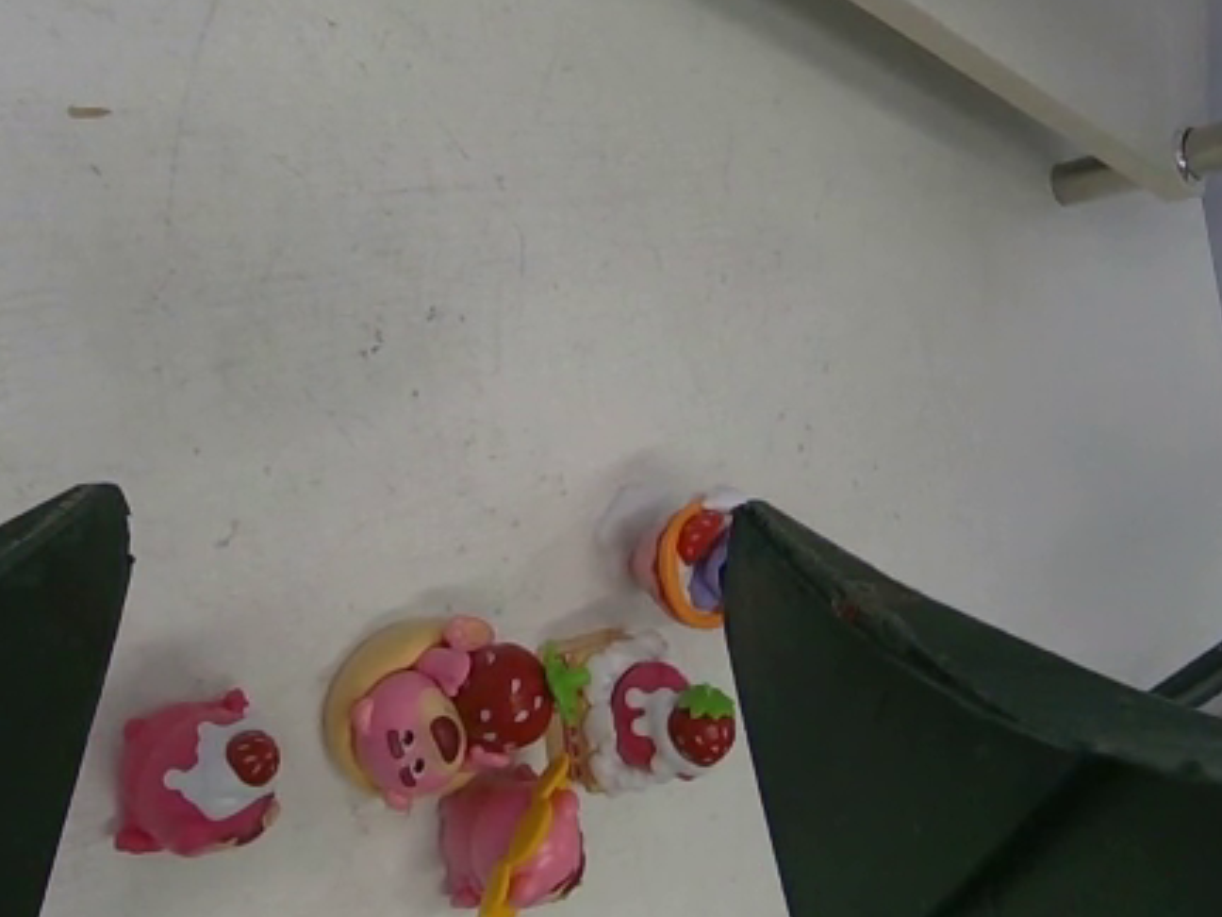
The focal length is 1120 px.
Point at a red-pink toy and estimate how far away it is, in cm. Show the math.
Location: (196, 774)
Endpoints: (198, 703), (198, 853)
Size in pixels = 853 − 703 = 150 px
Physical size ≈ 3.7 cm
Depth = focal length × physical size ÷ size in pixels = 1120 × 3.7 ÷ 150 = 27.6 cm
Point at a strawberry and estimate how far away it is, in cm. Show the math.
Location: (700, 725)
Endpoints: (701, 686), (701, 765)
Size in pixels = 765 − 686 = 79 px
Physical size ≈ 2.4 cm
Depth = focal length × physical size ÷ size in pixels = 1120 × 2.4 ÷ 79 = 34.0 cm
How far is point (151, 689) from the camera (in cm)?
31.7
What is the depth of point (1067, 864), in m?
0.065
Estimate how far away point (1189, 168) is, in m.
0.561
